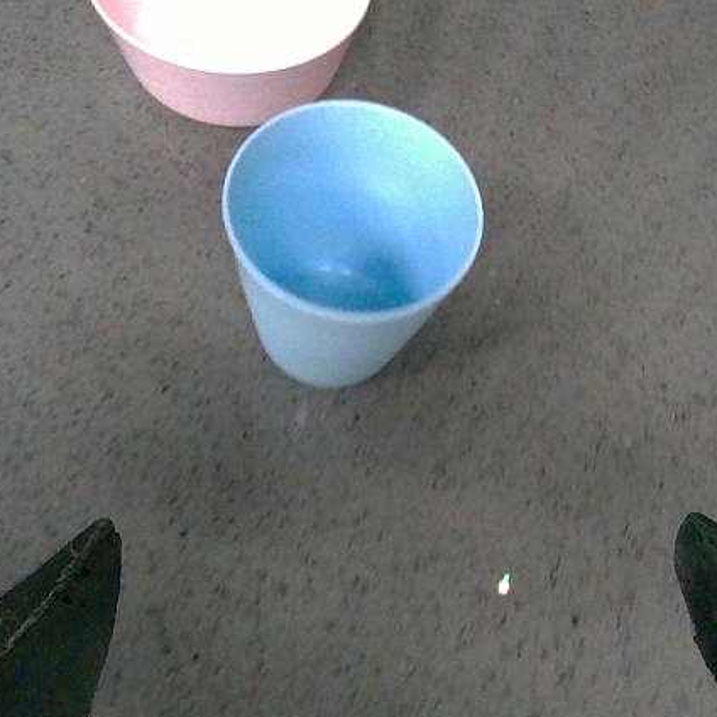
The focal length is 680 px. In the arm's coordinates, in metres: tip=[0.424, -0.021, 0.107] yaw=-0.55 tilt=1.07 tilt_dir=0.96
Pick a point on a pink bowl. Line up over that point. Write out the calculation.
Pink bowl: at (232, 48)
Where the gripper would land: (308, 671)
Offset right in the image ≈ -0.053 m
Offset up in the image ≈ 0.281 m
Image right, in the arm's axes = (cos(yaw), sin(yaw)) = (cos(-0.55), sin(-0.55)) = (0.853, -0.523)
Image up, in the arm's axes = (-sin(yaw), cos(yaw)) = (0.523, 0.853)
Move = offset right * image right + offset up * image up = -0.053 * (0.853, -0.523) + 0.281 * (0.523, 0.853) = (0.102, 0.267) m
New position = tip + move = (0.424, -0.021) + (0.102, 0.267) = (0.526, 0.246) m
Distance to move = sqrt(0.102^2 + 0.267^2) = 0.286 m
Lined up to begin with (within 0.02 m)? 0.286 >= 0.02, so no
